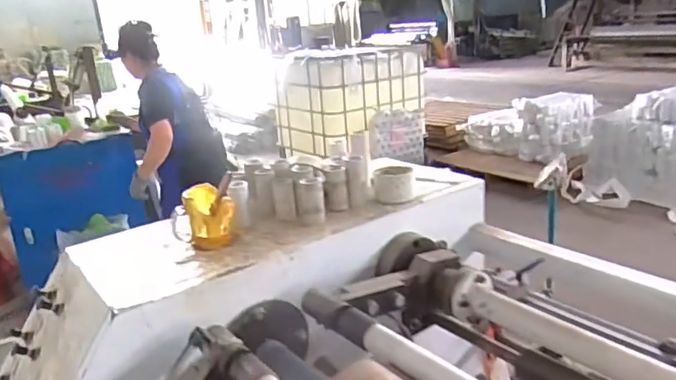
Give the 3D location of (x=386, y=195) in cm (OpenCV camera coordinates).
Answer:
(9.6, 1.2, 107.9)

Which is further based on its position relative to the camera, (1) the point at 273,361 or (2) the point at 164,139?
(2) the point at 164,139

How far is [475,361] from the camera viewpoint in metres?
1.250

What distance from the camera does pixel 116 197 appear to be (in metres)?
2.580

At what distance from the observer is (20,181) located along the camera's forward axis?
243.6 centimetres

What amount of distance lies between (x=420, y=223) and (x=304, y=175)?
248 millimetres

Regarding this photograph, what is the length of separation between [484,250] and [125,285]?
2.309ft

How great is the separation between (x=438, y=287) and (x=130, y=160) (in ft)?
6.677

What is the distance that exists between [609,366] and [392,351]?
0.318 m

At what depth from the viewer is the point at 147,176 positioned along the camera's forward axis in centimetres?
236.8

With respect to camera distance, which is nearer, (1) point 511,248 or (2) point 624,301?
(2) point 624,301

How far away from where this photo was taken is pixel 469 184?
1141mm

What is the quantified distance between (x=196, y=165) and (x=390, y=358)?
180.2 cm

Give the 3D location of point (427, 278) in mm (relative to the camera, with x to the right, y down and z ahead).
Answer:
(156, 155, 956)

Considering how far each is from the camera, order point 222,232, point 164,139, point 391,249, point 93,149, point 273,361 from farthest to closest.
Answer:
point 93,149, point 164,139, point 391,249, point 222,232, point 273,361

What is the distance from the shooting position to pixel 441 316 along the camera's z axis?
106.8 centimetres

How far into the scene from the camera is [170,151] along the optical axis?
7.690 ft

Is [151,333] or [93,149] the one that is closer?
[151,333]

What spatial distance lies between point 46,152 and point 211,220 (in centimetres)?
191.4

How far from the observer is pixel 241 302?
86.0 cm

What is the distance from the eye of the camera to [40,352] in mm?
863

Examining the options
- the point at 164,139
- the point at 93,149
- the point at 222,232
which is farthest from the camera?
the point at 93,149

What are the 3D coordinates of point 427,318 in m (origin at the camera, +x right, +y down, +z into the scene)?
(0.179, 0.255, 1.087)
